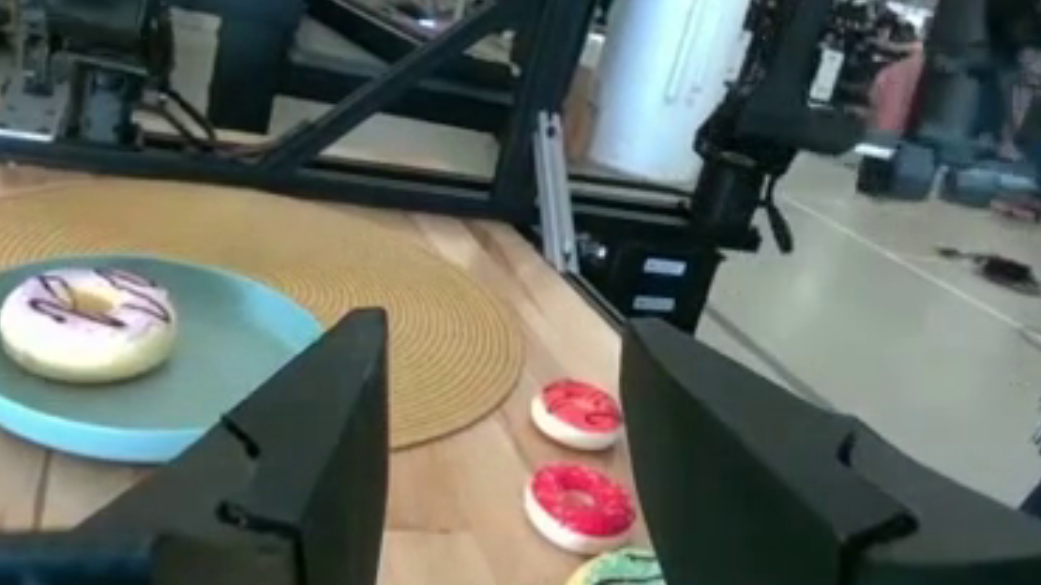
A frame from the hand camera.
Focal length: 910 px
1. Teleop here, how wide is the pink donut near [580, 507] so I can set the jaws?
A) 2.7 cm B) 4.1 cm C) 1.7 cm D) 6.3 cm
B)
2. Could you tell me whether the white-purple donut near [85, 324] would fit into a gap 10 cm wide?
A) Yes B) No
A)
